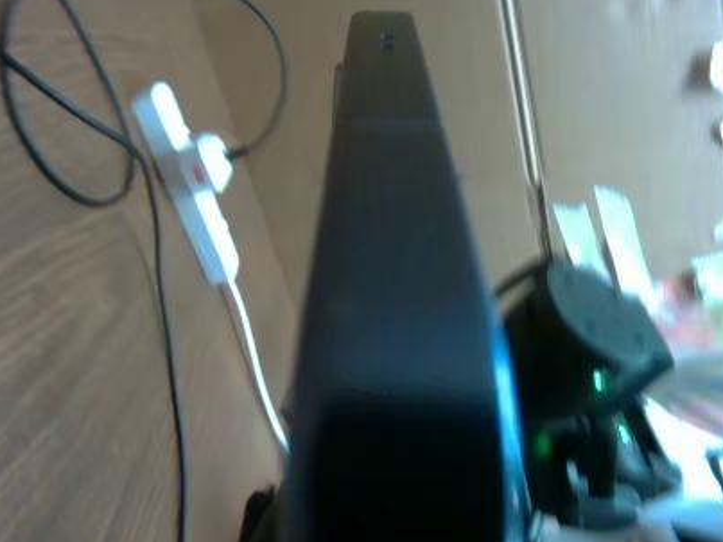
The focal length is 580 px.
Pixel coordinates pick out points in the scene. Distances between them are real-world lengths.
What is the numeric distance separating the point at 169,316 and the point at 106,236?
3.95 inches

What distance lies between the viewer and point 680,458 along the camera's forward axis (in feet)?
1.135

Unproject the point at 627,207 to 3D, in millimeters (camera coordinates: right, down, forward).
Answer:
(427, -102, 955)

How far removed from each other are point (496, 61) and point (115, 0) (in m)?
0.543

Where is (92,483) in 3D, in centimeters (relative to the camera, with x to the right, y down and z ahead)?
(-3.8, 3.0, 7.9)

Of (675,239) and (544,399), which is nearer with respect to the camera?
(544,399)

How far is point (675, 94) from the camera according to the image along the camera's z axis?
0.892m

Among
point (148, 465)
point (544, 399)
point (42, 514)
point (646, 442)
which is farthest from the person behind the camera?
point (148, 465)

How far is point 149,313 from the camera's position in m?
0.461

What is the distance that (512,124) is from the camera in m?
0.905

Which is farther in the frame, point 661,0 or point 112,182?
point 661,0

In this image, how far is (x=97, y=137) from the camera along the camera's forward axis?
1.472 ft

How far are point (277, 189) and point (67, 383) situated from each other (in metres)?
0.636

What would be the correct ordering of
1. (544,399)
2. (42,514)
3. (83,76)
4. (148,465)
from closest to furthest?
(42,514) < (544,399) < (148,465) < (83,76)

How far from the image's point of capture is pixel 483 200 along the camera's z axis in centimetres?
94.8

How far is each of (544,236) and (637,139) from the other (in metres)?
0.201

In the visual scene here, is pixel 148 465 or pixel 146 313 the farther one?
pixel 146 313

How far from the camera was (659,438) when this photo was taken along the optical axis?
0.341 m

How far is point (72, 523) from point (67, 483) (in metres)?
0.284

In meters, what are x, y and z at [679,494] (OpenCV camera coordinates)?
(0.176, 0.124, 0.327)

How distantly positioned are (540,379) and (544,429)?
41 mm

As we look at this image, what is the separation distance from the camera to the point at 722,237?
3.203 feet

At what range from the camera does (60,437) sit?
0.318 m
